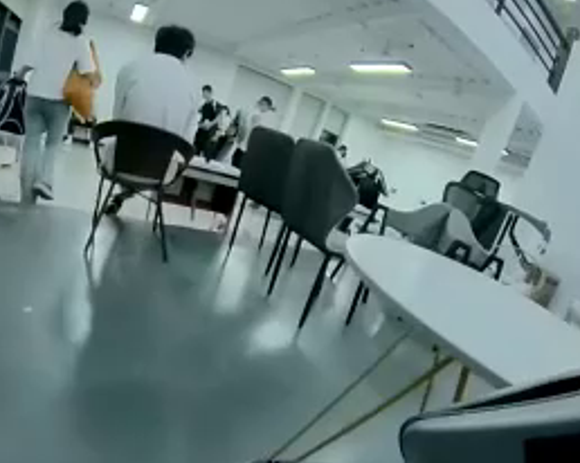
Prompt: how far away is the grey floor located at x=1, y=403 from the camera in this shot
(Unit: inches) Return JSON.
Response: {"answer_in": 25.3}

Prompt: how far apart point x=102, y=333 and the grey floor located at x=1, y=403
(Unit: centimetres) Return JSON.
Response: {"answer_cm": 45.0}

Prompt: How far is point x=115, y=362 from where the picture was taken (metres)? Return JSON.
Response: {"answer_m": 0.967}

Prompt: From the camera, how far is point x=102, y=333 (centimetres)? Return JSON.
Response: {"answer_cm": 107.9}

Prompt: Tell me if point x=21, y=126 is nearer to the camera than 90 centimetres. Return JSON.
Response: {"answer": false}

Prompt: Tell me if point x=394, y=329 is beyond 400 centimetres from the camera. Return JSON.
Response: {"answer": false}

